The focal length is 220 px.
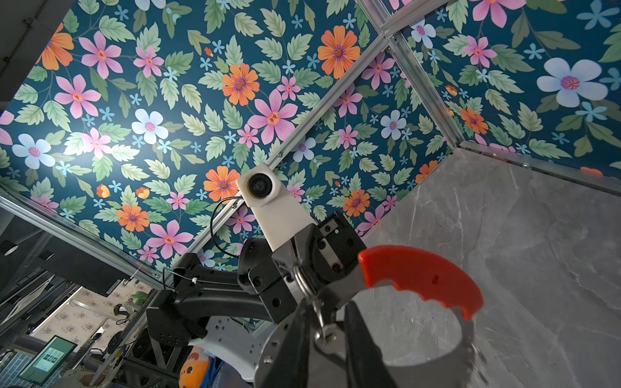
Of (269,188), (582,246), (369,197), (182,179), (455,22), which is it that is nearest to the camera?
(269,188)

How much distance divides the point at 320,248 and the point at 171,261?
787mm

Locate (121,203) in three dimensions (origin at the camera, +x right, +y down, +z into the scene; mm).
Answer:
(-622, 47, 662)

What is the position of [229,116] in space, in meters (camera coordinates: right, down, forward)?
(-0.276, -0.191, 0.624)

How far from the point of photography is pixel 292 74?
2.005 feet

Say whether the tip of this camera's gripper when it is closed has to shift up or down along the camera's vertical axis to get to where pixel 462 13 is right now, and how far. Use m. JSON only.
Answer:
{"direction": "up", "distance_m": 0.346}

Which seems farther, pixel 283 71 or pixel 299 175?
pixel 299 175

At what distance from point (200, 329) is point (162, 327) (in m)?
0.070

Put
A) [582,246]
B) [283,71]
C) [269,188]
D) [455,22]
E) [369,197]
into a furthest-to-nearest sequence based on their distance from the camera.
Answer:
1. [369,197]
2. [283,71]
3. [455,22]
4. [582,246]
5. [269,188]

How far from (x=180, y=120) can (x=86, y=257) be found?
58.0cm

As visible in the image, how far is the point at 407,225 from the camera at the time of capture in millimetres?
641

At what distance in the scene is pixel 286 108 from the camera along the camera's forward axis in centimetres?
64.0

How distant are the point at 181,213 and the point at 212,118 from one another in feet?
1.016

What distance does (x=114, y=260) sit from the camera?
2.276ft

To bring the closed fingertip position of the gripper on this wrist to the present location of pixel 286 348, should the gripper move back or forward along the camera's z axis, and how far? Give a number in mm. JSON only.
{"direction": "back", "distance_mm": 27}

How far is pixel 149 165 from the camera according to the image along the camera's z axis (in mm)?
638

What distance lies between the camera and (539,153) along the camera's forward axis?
48.8cm

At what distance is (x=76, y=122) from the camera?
578 mm

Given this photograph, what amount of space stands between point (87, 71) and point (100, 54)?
0.055 metres

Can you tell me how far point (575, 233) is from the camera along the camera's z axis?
0.362 m

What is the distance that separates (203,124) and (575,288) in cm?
83.9

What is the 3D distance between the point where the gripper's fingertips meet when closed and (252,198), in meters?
0.130

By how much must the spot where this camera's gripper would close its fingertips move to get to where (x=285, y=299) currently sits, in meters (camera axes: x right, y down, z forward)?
(-0.034, 0.042, 0.097)

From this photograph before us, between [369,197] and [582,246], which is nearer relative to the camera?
[582,246]

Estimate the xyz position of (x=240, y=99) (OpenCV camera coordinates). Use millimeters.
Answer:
(-240, -233, 614)

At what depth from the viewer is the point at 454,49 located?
0.476 m

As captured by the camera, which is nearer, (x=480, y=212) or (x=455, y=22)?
(x=455, y=22)
